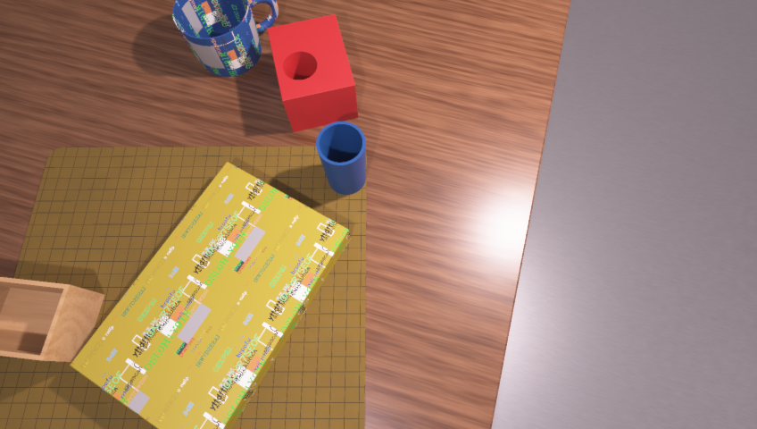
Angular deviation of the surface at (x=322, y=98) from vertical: 0°
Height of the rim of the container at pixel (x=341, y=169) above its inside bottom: 7.2 centimeters
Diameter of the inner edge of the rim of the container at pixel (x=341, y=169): 4.0 centimeters
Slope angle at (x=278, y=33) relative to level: 0°
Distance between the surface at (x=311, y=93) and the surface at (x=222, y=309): 22.6 centimeters
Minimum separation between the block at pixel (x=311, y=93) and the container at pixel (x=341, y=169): 4.8 centimeters
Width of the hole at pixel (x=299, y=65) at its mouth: 3.6 centimeters
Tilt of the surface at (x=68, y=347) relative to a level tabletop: 90°
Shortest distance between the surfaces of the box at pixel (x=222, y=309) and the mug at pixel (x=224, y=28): 12.7 centimeters
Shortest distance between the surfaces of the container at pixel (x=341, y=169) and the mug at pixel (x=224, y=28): 16.1 centimeters
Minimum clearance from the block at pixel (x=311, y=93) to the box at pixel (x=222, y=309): 7.5 centimeters
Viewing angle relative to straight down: 20°
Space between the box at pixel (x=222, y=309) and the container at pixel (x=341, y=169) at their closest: 3.5 centimeters
